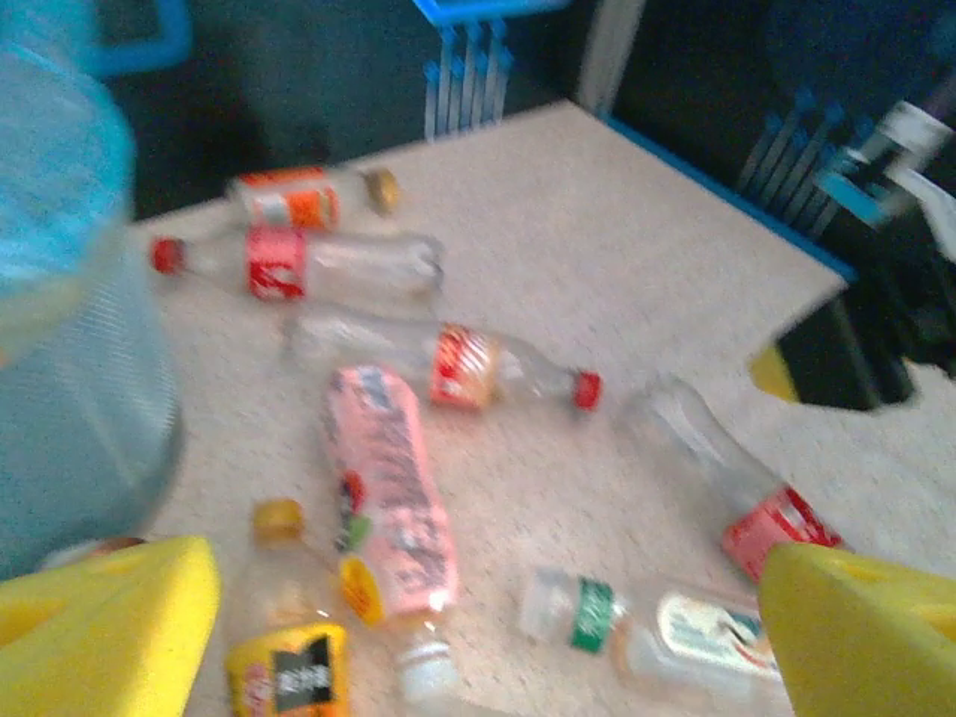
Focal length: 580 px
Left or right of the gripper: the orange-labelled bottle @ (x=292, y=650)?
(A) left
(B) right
A
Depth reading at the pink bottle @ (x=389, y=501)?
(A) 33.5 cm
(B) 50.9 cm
A
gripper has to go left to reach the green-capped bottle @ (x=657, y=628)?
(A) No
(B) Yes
A
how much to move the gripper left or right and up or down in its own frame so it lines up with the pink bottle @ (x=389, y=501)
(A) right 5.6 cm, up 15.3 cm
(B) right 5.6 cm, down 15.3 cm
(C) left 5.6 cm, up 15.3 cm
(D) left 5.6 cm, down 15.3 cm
D
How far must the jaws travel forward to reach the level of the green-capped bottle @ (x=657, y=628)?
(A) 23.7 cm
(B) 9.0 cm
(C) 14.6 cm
C
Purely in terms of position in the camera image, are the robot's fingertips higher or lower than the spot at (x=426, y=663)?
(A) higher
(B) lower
A
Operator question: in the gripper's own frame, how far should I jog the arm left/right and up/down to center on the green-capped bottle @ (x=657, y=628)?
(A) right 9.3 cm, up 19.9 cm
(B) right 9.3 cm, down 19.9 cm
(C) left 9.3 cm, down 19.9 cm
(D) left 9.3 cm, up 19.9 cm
B
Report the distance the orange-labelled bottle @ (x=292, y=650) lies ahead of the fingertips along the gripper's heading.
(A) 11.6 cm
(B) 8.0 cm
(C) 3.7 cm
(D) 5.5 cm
A
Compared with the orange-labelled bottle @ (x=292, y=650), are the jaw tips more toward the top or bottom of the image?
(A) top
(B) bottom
A
